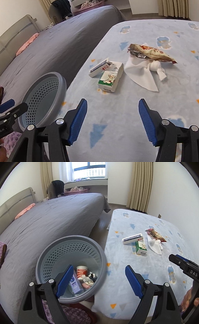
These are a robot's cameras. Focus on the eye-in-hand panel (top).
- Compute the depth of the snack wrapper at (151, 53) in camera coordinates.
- Around 22 cm.
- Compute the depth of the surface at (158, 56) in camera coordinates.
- Around 21 cm.
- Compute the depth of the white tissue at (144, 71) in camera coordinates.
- Around 23 cm.
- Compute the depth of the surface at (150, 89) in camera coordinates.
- Around 21 cm.
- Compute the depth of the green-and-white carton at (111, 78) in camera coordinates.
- Around 24 cm.
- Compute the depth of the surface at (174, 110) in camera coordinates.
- Around 16 cm.
